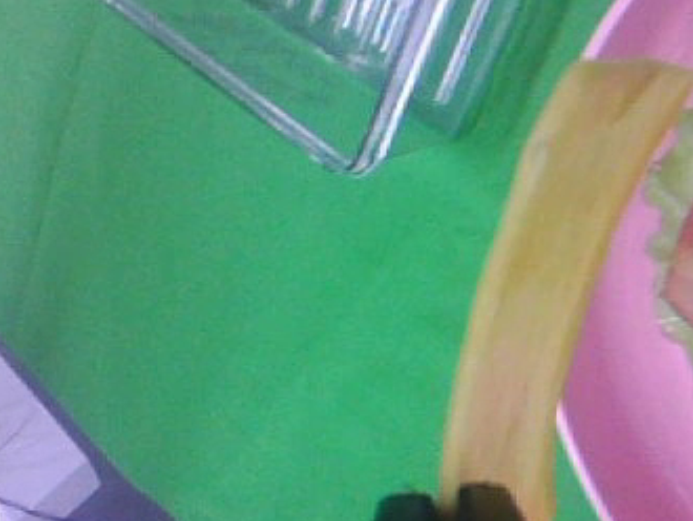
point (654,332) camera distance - 26.5 centimetres
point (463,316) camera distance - 32.2 centimetres
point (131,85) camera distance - 41.2 centimetres
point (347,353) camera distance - 35.6 centimetres
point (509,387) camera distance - 12.7 centimetres
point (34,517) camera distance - 100.6 centimetres
